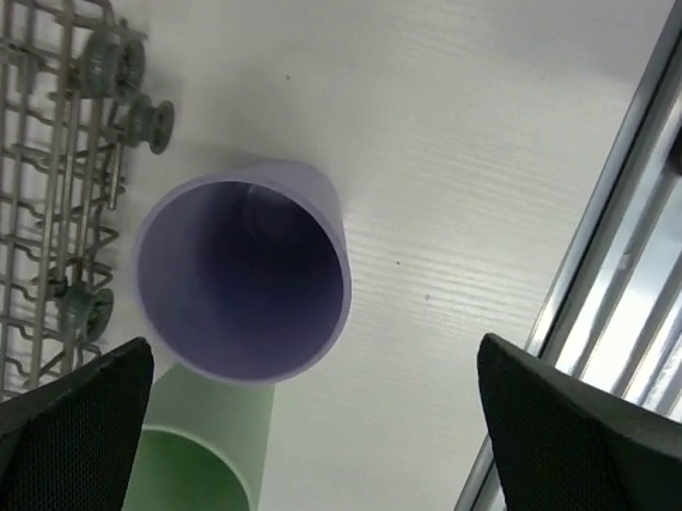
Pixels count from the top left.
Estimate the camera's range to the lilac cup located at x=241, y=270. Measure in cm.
29.4 cm.

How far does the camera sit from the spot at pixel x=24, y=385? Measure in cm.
37.5 cm.

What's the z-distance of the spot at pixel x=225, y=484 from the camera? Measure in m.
0.301 m.

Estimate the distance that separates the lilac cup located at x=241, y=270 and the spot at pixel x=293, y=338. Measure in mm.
68 mm.

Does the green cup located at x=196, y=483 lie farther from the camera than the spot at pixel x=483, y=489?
No.

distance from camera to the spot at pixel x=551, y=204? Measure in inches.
12.6 in.

